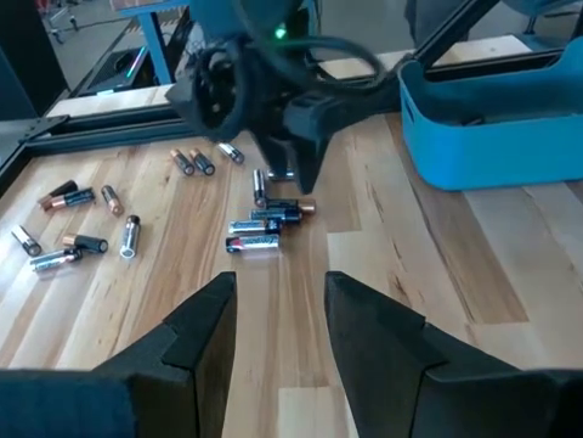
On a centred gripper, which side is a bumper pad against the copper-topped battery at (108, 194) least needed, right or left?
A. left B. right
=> B
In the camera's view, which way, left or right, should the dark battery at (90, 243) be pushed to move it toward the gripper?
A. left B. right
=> B
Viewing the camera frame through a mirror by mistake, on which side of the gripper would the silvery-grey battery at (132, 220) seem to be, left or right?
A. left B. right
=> B
